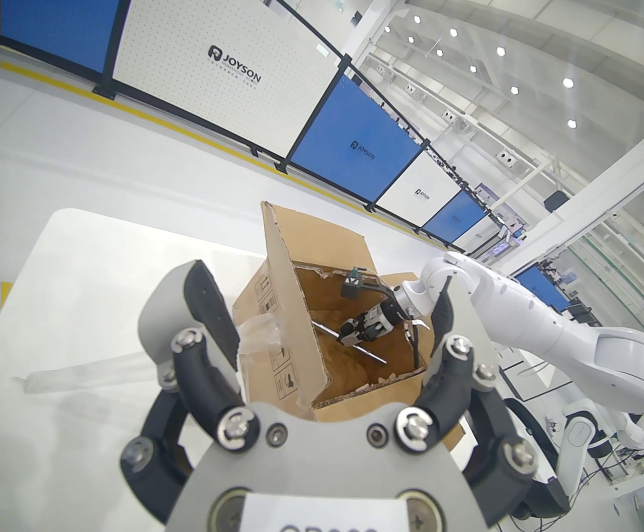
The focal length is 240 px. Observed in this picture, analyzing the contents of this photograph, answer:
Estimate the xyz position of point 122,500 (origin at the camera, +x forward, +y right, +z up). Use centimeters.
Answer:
(23.9, -23.0, -26.2)

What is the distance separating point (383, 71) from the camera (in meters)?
6.32

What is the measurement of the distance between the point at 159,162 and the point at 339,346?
1.68m

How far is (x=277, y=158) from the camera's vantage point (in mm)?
2413

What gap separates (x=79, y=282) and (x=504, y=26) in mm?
9180

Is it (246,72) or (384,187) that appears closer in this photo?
(246,72)

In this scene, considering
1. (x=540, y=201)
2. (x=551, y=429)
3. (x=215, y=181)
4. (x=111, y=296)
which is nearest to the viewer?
(x=111, y=296)

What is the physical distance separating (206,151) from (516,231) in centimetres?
610.5

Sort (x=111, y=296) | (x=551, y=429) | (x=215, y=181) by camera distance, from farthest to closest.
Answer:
(x=551, y=429)
(x=215, y=181)
(x=111, y=296)

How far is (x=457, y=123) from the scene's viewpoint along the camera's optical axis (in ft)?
21.91

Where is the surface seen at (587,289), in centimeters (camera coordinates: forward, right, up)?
(555.1, 650.9, -57.6)

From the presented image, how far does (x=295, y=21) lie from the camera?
63.75 inches

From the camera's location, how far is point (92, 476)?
0.24 metres

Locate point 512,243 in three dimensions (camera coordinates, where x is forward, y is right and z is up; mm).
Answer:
(4989, 3933, 487)

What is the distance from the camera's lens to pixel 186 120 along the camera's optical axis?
188.5 centimetres

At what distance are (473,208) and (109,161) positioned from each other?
4.64 m

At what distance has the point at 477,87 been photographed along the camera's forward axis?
21.809 ft

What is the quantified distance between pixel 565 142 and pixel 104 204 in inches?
346.77

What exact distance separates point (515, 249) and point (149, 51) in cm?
646.8

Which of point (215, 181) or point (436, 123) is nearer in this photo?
point (215, 181)

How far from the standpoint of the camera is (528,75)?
18.581 ft

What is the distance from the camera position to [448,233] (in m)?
4.44

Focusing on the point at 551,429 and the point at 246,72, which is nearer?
the point at 246,72
